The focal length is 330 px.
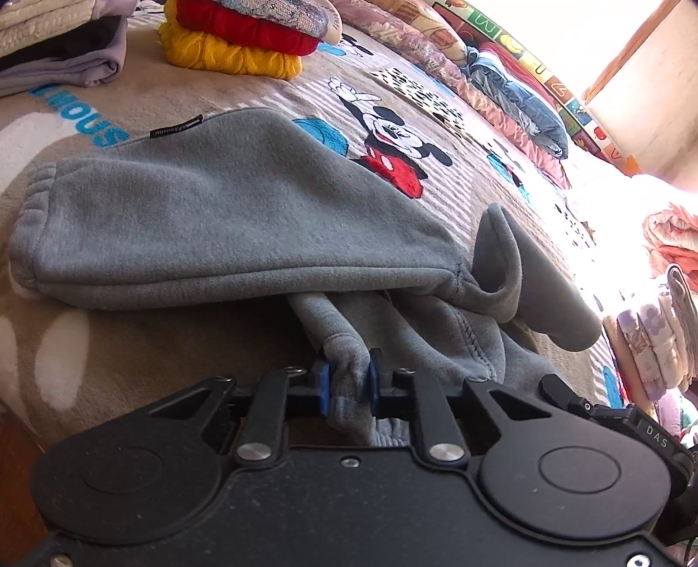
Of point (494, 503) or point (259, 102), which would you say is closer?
point (494, 503)

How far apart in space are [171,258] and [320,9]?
1.220ft

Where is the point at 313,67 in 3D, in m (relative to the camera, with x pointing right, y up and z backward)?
(-0.062, 0.361, -0.463)

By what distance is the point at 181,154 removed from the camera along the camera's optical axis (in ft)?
0.60

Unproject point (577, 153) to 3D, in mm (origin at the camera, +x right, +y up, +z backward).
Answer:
(1073, 603, -1177)

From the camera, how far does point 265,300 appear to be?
0.589 feet

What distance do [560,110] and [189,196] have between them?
1784mm

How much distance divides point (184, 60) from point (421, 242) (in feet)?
1.09

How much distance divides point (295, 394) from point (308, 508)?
0.05 m

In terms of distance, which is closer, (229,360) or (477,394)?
(477,394)

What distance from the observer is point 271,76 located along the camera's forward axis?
362 mm

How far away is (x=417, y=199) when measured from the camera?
0.35 m

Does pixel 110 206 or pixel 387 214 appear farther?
pixel 387 214

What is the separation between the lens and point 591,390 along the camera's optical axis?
0.35 meters

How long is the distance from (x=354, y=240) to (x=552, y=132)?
1.32m

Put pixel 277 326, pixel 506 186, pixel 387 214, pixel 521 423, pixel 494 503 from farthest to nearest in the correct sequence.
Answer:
pixel 506 186 → pixel 387 214 → pixel 277 326 → pixel 521 423 → pixel 494 503

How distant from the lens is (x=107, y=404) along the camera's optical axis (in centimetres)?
11.4

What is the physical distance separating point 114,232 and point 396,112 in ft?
1.68

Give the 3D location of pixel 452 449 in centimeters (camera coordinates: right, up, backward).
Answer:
(2.1, -3.6, -6.0)

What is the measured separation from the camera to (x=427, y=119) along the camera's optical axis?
23.03 inches

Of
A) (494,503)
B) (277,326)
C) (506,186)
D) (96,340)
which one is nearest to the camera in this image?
(494,503)

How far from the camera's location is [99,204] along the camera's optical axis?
5.16 inches

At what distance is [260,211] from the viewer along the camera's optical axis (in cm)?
18.3
